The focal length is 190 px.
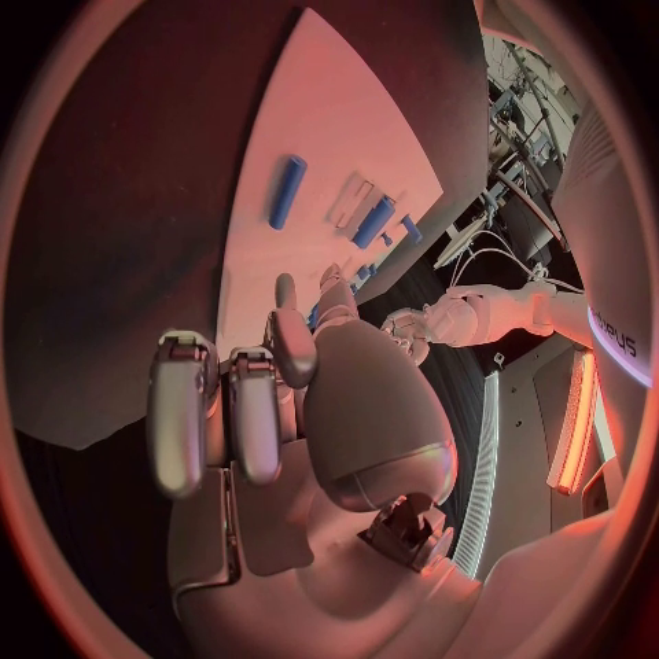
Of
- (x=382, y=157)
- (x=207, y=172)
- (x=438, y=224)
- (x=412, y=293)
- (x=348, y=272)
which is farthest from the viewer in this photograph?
(x=412, y=293)

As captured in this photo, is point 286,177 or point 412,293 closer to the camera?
point 286,177

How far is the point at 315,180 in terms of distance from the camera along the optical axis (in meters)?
0.145

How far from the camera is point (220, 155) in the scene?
3.48 inches

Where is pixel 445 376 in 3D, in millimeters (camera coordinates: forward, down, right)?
(1560, 375, 1188)

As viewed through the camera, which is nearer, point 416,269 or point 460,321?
point 460,321

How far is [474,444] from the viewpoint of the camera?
1.532 meters

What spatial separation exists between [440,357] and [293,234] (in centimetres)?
187.8

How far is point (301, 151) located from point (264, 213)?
53 millimetres

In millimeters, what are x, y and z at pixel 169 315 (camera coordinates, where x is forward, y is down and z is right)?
(158, -12, -166)

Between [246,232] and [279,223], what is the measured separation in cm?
3.4

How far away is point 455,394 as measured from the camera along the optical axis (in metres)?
1.573

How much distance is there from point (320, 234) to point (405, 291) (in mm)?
1644

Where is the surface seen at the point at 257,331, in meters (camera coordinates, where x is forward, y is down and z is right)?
(0.318, 0.004, -0.120)

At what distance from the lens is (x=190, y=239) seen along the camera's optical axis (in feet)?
0.392

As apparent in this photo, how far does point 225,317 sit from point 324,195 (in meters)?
0.176

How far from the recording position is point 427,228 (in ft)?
1.487

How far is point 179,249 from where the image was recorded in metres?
0.118

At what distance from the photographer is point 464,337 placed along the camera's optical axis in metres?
0.320

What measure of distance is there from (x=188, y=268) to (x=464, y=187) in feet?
1.952

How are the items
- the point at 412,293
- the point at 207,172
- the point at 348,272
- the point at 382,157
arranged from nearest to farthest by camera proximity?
the point at 207,172 → the point at 382,157 → the point at 348,272 → the point at 412,293

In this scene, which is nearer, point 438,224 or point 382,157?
point 382,157

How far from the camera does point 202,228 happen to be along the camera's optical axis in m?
0.120
